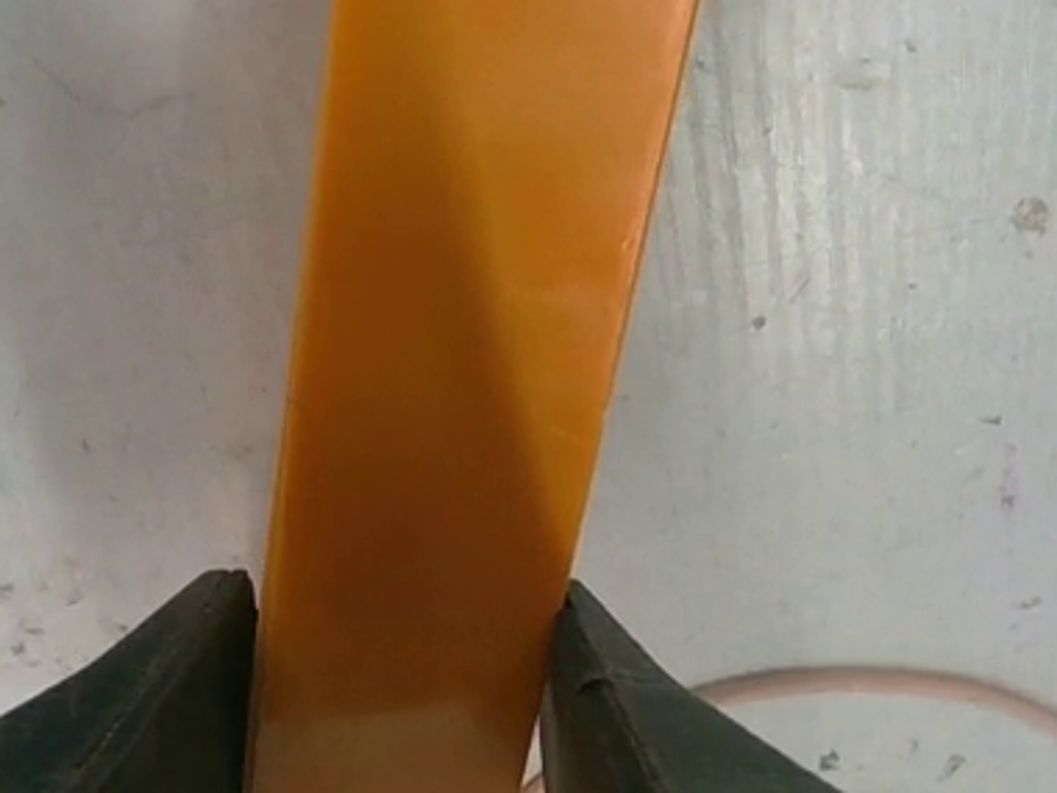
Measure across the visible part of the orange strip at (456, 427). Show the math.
Actual size ≈ 3.2 cm
Opposite edges: (287, 409), (597, 443)
Size in the image = √((597 - 287)² + (443 - 409)²) = 312 px
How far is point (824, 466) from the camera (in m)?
0.178
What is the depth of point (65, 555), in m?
0.174
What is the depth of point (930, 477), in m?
0.180
